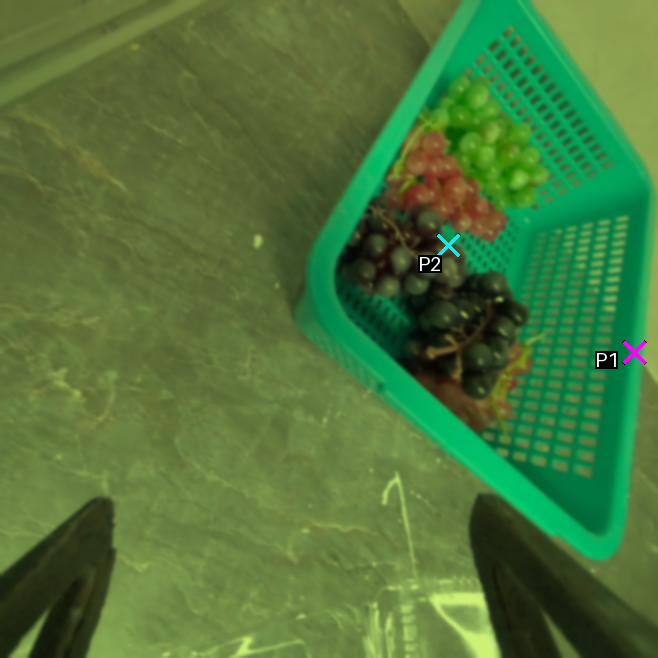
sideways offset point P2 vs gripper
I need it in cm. 11.2 cm right or so.
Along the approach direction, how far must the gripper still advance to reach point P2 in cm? 19.9 cm or so.
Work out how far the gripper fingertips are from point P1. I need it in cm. Distance is 32.0 cm.
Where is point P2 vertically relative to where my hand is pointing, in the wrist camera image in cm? You need 0.9 cm up.
